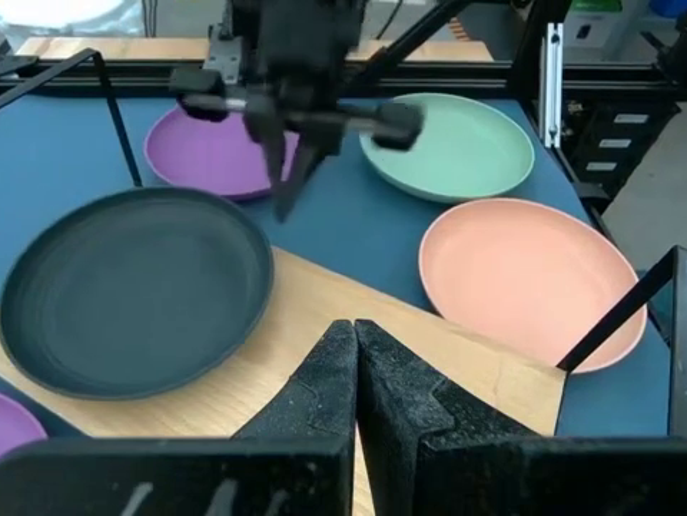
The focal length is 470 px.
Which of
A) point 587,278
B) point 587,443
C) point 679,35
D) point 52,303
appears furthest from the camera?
point 679,35

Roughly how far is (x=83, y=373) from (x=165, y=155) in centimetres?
29.7

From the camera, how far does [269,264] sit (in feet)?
1.139

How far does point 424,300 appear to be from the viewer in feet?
1.392

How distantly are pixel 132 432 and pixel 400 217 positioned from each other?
0.321 m

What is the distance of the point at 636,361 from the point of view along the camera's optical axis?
39.0 cm

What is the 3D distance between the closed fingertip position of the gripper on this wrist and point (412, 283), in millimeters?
332

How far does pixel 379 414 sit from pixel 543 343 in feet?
1.145

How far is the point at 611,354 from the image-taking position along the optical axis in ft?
1.236

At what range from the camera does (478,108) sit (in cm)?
59.5

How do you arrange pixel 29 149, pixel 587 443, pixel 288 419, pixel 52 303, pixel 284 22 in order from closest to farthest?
1. pixel 587 443
2. pixel 288 419
3. pixel 284 22
4. pixel 52 303
5. pixel 29 149

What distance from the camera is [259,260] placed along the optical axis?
0.361 m

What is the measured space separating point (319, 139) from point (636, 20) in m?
2.317

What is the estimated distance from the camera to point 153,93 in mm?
616

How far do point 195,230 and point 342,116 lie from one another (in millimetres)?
159

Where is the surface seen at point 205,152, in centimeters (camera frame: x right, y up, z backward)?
(-16.2, 12.3, -53.6)

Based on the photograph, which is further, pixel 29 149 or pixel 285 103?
pixel 29 149

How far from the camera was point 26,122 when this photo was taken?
0.567m

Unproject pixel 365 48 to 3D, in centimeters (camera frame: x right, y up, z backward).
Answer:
(3.3, 32.0, -71.2)

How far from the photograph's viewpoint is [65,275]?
0.348m

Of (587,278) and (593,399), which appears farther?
(587,278)

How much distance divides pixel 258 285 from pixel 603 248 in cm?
33.1

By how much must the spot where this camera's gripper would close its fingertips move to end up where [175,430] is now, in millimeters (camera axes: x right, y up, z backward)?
(-114, -93, -186)

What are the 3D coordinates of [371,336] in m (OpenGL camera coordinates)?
(0.005, -0.016, -0.093)

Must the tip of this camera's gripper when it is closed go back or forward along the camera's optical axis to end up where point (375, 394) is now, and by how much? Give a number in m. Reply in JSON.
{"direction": "back", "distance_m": 0.028}

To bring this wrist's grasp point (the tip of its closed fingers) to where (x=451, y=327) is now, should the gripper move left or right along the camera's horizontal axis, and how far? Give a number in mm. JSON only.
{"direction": "right", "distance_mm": 78}

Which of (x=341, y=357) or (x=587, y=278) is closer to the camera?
(x=341, y=357)
